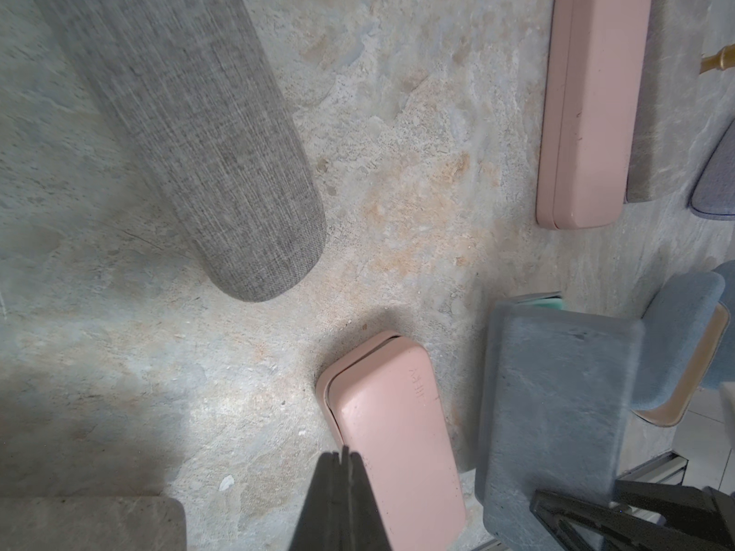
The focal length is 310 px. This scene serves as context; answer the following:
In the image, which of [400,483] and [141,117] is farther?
[400,483]

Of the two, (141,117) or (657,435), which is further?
(657,435)

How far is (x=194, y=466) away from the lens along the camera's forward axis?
0.504 feet

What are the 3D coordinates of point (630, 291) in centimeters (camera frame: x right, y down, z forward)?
(28.9, 1.7, 36.4)

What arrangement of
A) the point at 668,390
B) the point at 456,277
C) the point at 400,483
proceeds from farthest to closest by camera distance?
the point at 668,390, the point at 456,277, the point at 400,483

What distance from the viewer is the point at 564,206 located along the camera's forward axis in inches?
9.52

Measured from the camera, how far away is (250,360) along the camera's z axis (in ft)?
0.530

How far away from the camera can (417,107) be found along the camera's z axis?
0.632 feet

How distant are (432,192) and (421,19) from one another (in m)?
0.090

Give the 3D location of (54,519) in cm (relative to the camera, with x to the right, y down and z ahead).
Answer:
(-11.7, 8.5, 10.2)

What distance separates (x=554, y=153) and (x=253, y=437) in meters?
0.276

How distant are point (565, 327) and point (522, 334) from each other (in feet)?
0.076

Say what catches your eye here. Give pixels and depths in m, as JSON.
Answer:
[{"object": "pink case", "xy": [396, 430], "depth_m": 0.183}, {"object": "grey fabric case", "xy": [200, 143], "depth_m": 0.099}]

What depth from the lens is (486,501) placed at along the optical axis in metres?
0.224

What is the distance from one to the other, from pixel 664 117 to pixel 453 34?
0.192 m

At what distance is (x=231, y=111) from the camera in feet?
0.337

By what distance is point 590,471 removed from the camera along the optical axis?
0.186m

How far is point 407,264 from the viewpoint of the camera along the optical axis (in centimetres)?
20.6
